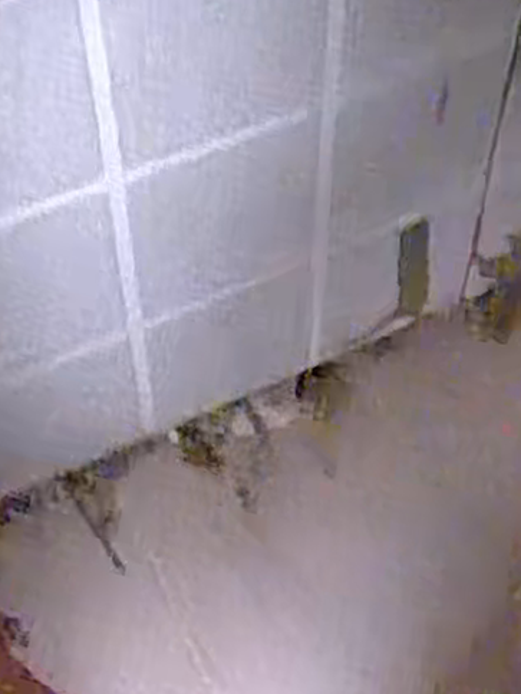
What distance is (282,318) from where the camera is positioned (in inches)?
19.58

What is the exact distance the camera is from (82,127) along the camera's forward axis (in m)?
0.35

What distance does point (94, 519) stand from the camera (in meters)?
0.50

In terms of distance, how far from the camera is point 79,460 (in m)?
0.50

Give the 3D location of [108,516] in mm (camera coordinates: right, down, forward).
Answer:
(-67, 74, 499)

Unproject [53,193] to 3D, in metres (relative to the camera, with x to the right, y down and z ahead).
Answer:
(-0.069, -0.051, 0.370)

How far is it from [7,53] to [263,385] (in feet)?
0.80

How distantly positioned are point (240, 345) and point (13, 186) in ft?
0.53

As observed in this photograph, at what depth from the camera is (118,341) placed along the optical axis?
45.1 cm

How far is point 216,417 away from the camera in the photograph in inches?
20.67

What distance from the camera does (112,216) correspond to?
1.286 ft

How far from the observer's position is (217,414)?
525 millimetres

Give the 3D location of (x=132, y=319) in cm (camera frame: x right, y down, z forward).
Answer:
(-5.0, -1.1, 44.4)

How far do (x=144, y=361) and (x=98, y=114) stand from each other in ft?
0.46

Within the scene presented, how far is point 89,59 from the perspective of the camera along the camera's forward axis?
1.089 ft
